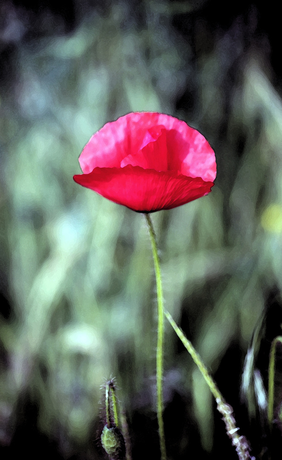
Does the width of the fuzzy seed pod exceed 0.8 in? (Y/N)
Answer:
N
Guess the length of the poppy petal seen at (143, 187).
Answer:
2.4 in
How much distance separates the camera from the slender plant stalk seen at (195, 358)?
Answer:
11.6 in
